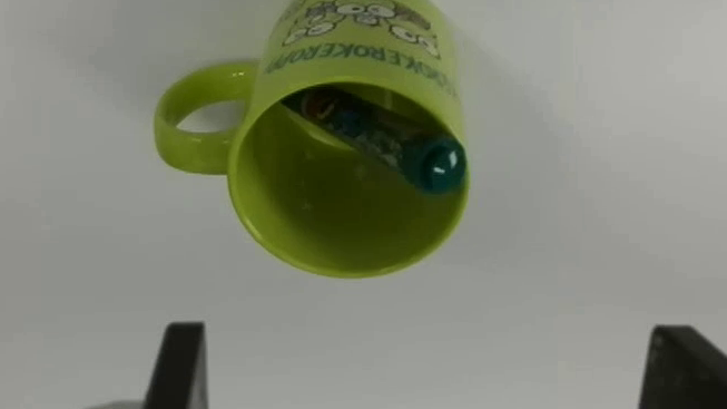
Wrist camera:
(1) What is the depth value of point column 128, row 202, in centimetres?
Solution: 41.3 centimetres.
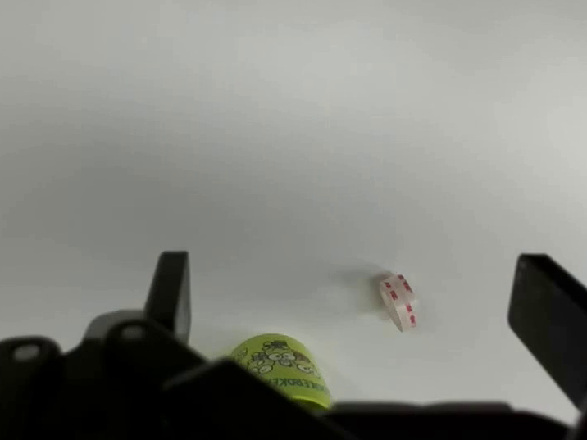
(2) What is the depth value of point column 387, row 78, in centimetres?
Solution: 46.7 centimetres.
